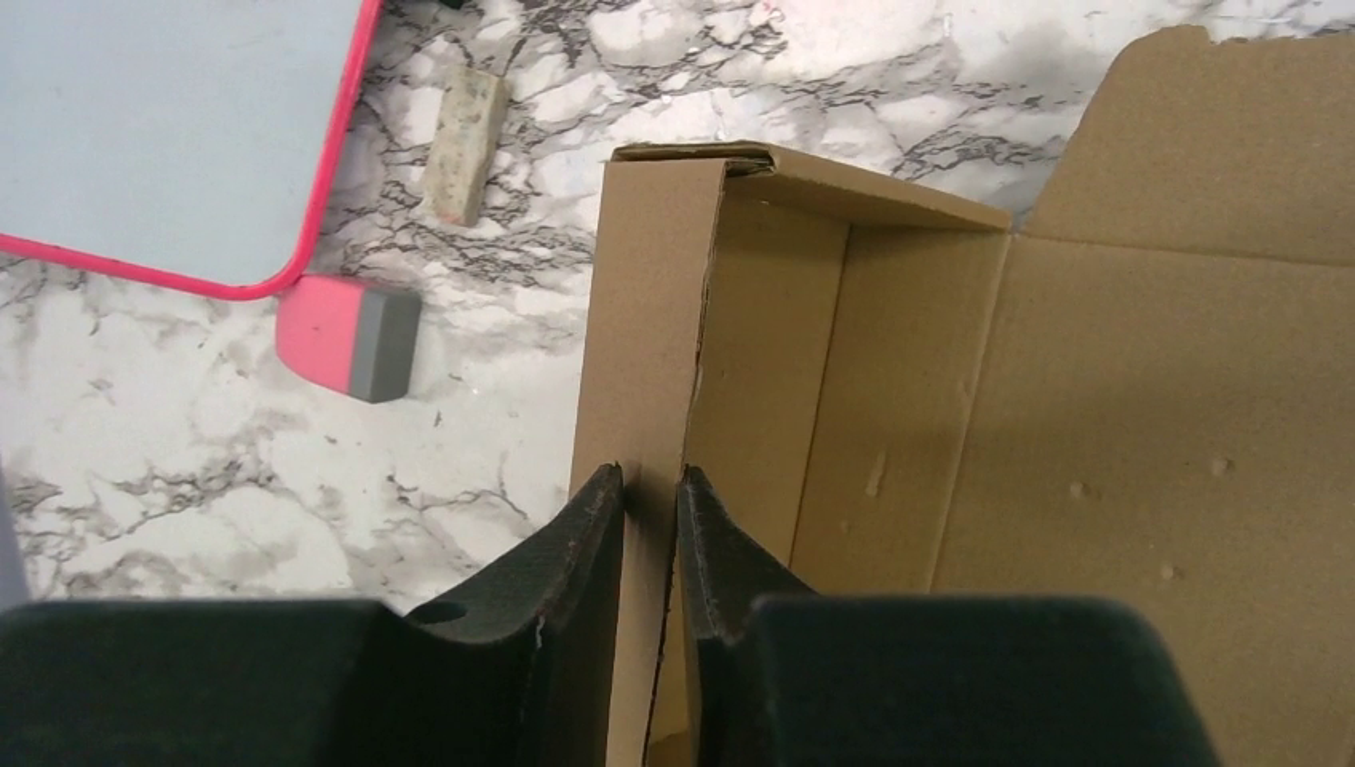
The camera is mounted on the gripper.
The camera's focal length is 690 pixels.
<question>Verify: width of the small beige block > 3.5 centimeters?
A) No
B) Yes</question>
<answer>A</answer>
<question>need distance the pink eraser seen at [349, 336] to the small beige block seen at [468, 120]
A) 3 centimeters
B) 9 centimeters
C) 5 centimeters</question>
<answer>B</answer>
<question>Tell me how long the small beige block is, end to end.
A) 5 centimeters
B) 1 centimeter
C) 3 centimeters</question>
<answer>A</answer>
